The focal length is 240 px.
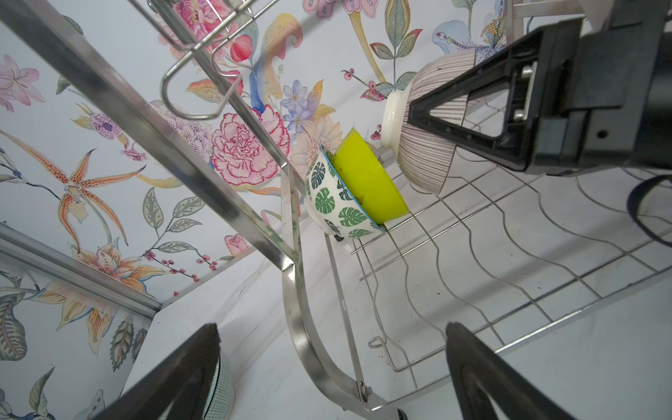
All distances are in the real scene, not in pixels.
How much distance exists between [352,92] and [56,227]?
0.604 m

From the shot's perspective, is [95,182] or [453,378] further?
[95,182]

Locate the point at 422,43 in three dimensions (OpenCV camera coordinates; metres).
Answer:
(0.154, -0.256, 0.403)

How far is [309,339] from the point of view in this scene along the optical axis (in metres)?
0.141

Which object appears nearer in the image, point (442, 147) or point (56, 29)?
point (56, 29)

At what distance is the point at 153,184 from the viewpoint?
0.444 meters

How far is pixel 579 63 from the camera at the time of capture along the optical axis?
0.095 meters

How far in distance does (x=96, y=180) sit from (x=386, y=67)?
546 millimetres

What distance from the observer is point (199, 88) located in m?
0.378

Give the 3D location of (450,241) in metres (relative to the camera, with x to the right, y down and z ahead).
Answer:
(0.143, 0.042, 0.287)

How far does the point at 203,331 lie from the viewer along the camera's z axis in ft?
0.283

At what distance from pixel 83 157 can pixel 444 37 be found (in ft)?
2.103

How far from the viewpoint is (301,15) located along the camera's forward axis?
0.353m

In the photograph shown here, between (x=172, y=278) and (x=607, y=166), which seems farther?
(x=172, y=278)

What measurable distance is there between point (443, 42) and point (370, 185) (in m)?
0.342

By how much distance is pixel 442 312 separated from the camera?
0.798 feet

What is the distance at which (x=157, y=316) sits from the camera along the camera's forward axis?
0.532 m
